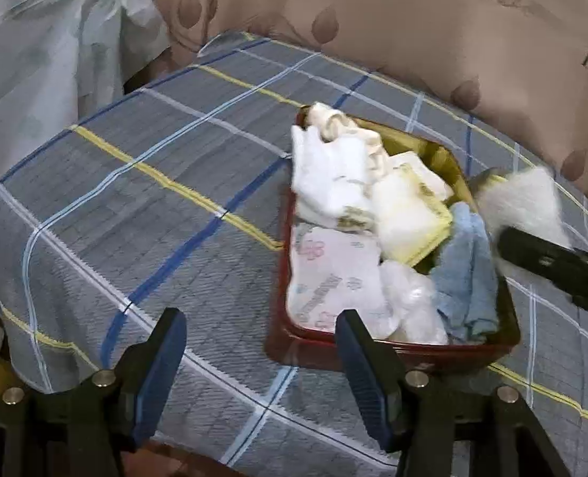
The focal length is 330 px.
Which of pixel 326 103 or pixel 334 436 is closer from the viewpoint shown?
pixel 334 436

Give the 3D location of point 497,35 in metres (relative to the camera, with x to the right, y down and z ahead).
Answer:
(0.354, -0.329, 0.390)

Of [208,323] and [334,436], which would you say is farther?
[208,323]

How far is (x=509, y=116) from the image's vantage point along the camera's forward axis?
47.8 centimetres

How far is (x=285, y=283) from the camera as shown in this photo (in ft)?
0.59

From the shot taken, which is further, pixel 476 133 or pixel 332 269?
pixel 476 133

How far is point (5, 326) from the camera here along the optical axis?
232 millimetres

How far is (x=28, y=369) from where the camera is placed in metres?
0.24

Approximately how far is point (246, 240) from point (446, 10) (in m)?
0.50

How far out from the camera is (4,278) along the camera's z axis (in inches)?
8.19

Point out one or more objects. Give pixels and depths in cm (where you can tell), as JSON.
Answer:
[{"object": "tin tray", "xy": [399, 350]}, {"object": "plaid bedsheet-style cloth", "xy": [170, 199], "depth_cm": 25.4}]

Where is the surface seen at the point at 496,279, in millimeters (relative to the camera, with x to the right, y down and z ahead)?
(157, 33, 216)

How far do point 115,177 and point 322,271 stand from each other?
19.9cm

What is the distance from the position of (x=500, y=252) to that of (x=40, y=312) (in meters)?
0.34

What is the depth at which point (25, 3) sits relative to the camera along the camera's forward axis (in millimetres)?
353

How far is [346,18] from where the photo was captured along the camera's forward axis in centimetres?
49.6

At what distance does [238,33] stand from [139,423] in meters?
0.68

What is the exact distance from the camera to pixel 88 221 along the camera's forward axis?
0.22 metres
